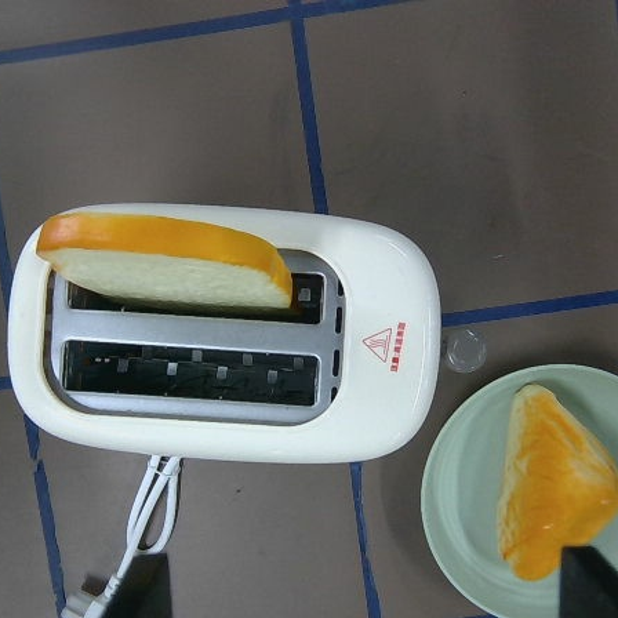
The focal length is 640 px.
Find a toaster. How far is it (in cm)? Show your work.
Location: (324, 380)
Endpoints: (8, 320), (439, 346)
Size in the image = √((439 - 8)² + (346 - 320)²) = 432 px
Physical size ≈ 21.8 cm
Distance from the camera = focal length × physical size / size in the image = 640 × 21.8 / 432 = 32.3 cm
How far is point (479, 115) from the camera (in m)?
0.472
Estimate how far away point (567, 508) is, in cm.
44.4
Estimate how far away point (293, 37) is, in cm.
47.0
